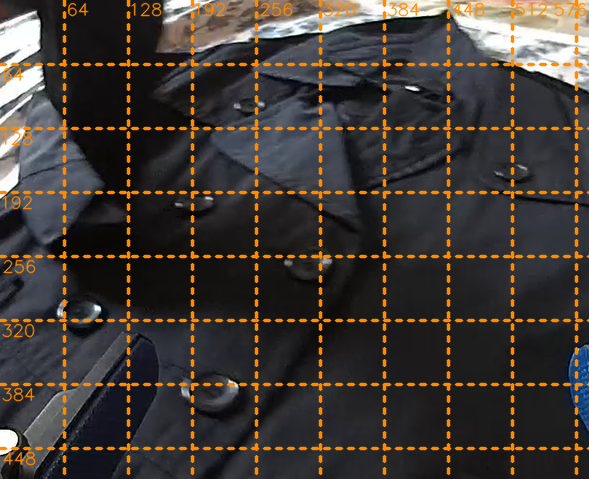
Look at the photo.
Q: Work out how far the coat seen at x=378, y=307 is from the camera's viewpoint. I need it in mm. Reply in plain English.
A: That's 243 mm.
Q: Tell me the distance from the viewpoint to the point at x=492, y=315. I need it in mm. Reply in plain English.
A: Estimated at 226 mm.
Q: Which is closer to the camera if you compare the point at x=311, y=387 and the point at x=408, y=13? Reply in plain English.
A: The point at x=311, y=387, by the look of it.
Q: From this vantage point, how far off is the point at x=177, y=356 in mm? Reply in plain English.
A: I'd estimate 225 mm.
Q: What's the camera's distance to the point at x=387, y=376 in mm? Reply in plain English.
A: Looks like 208 mm.
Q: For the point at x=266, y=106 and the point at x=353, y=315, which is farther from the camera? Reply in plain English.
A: My answer is the point at x=266, y=106.
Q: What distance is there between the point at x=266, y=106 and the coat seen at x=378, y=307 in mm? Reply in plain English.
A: Around 232 mm.
